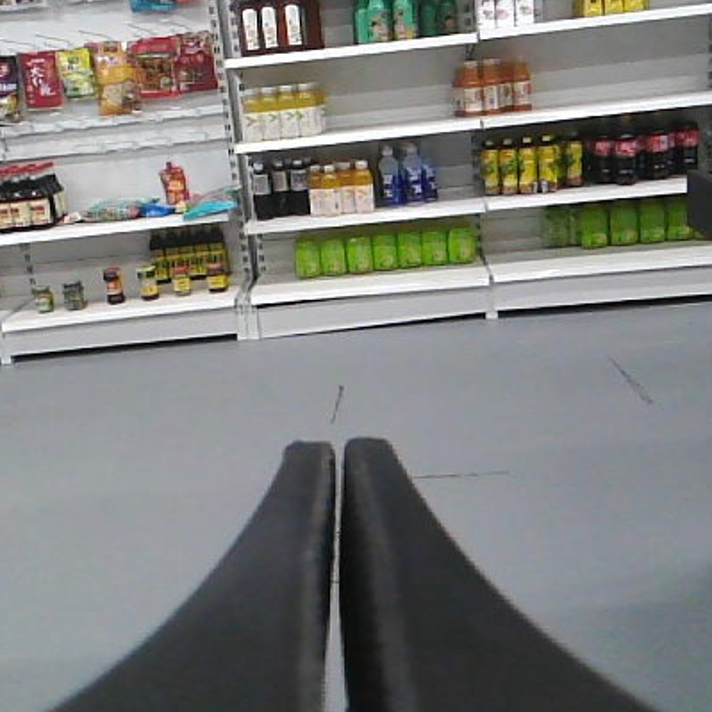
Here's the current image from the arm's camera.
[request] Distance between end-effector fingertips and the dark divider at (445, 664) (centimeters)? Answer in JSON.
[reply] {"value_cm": 5.3}
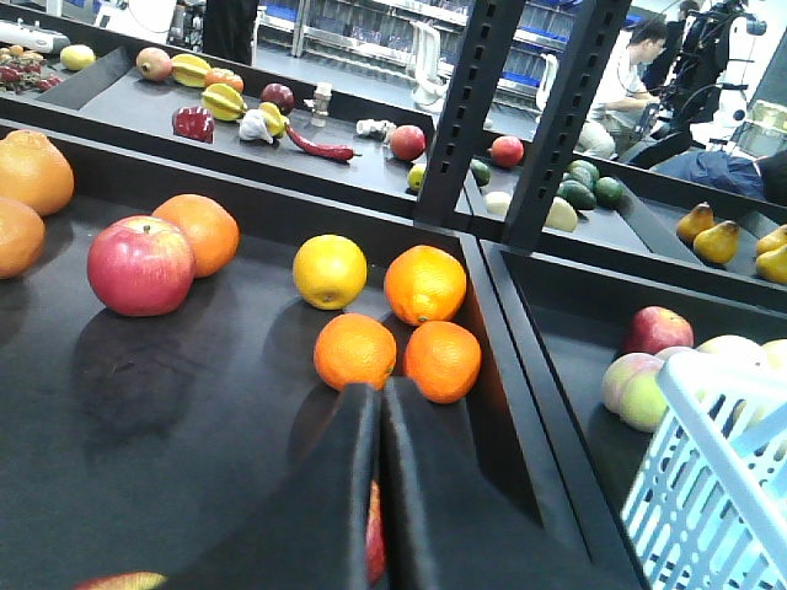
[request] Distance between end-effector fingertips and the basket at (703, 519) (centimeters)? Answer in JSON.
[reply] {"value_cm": 34.0}
